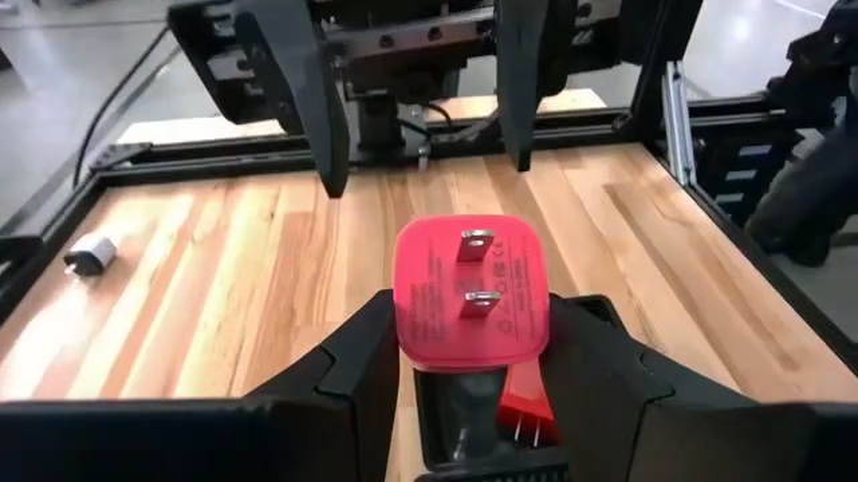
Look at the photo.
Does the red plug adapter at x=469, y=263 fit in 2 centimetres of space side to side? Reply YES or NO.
NO
